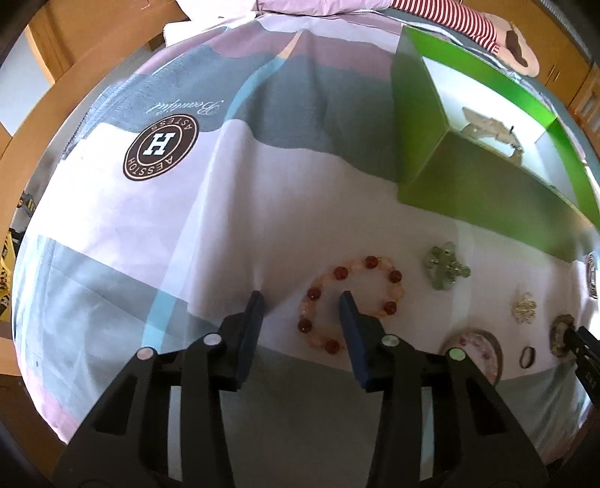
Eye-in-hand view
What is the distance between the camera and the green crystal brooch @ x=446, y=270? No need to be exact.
around 0.12 meters
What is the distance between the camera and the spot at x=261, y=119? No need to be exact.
around 0.17 meters
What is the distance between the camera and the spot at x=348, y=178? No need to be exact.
around 0.15 meters
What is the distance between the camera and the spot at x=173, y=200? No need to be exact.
around 0.15 meters
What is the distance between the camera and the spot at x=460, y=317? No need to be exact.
around 0.12 meters
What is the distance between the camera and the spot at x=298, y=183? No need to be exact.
around 0.15 meters
